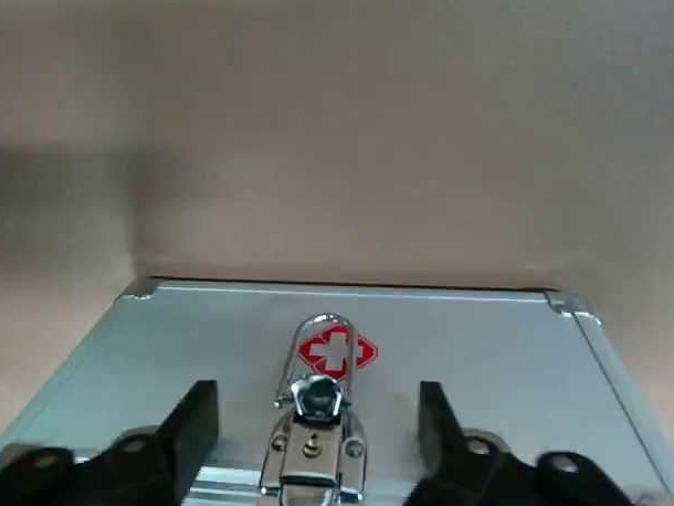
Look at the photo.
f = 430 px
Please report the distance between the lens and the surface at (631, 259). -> ~20.8 centimeters.
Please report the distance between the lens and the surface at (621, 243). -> ~20.4 centimeters.
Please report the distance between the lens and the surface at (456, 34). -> ~16.5 centimeters.
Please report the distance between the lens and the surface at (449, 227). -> ~21.0 centimeters.
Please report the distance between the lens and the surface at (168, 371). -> ~18.1 centimeters.
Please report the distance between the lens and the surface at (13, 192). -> ~22.7 centimeters.
